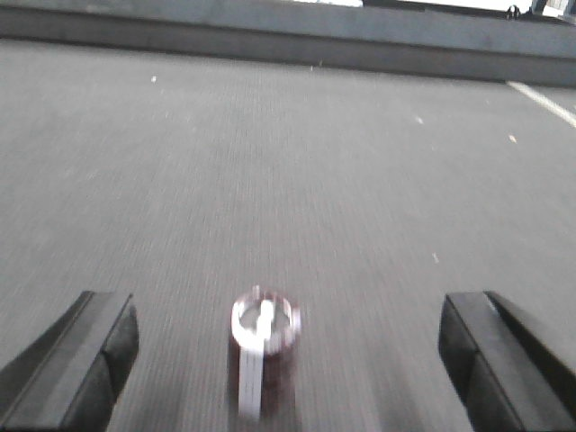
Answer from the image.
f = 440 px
Operator: Ranking the point at column 503, row 329 and the point at column 529, row 121 by distance from the camera, which comes out farther?
Robot: the point at column 529, row 121
Operator: Ranking the point at column 328, row 388 and the point at column 56, row 330 by distance from the camera, which comes out farther?
Robot: the point at column 328, row 388
Operator: Ranking the point at column 401, row 176 and the point at column 163, row 22 by distance from the camera, which comes out farther?
Robot: the point at column 163, row 22
Operator: So how far away from us is the point at column 39, row 197 in this picture? No need to be exact. Write numbers in words.
Robot: twelve inches
